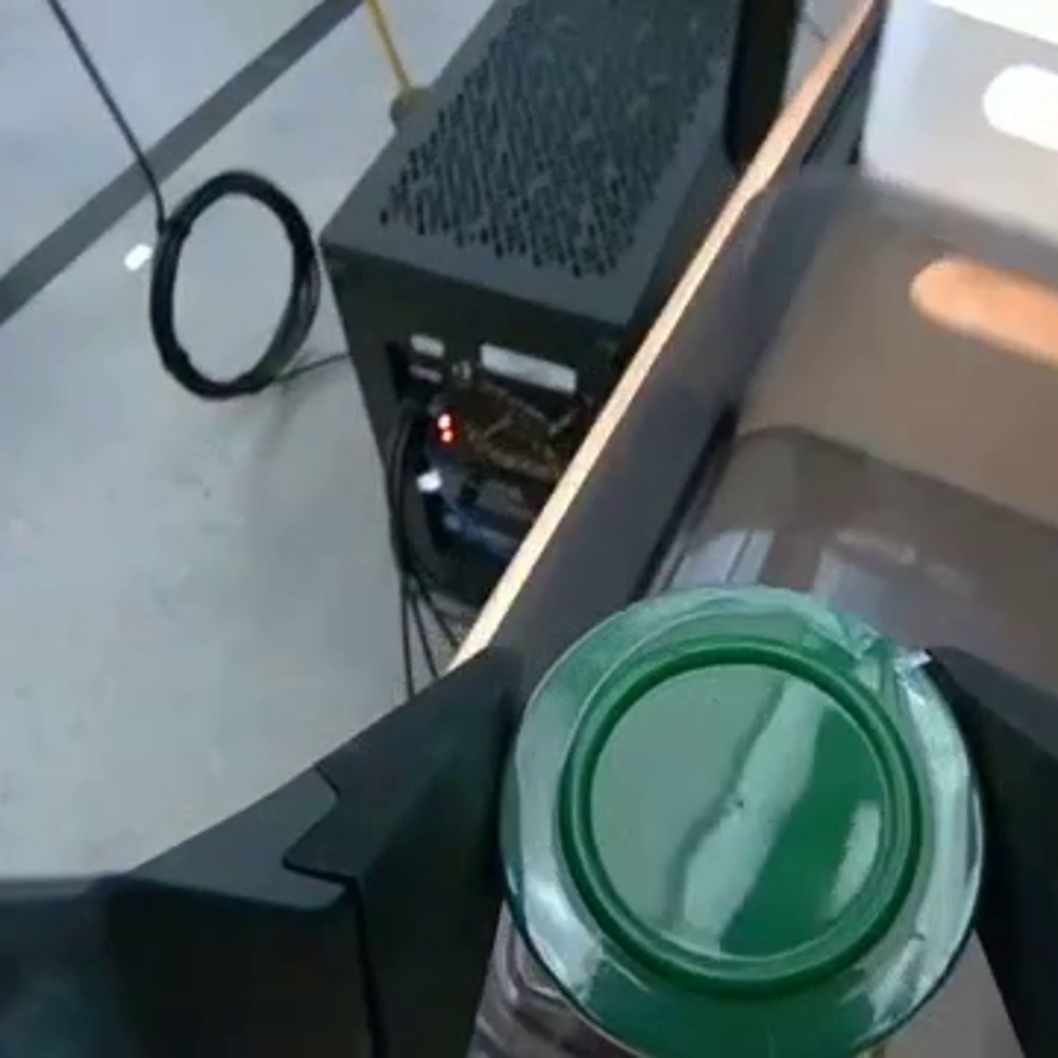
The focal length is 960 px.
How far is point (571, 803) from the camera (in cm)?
8.2
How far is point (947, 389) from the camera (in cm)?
24.7
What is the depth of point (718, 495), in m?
0.265
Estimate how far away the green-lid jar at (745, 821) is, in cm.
8.4
